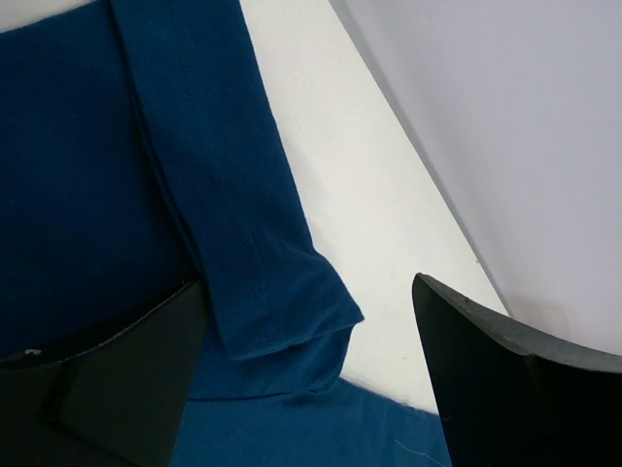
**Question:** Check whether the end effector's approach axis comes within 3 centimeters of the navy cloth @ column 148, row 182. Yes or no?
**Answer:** No.

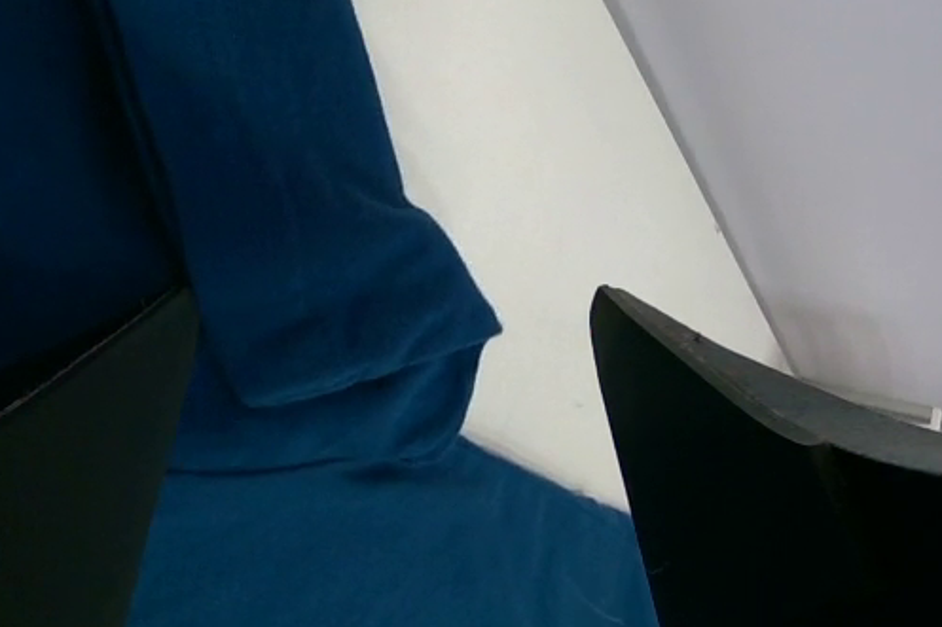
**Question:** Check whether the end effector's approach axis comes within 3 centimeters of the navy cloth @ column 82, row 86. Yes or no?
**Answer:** No.

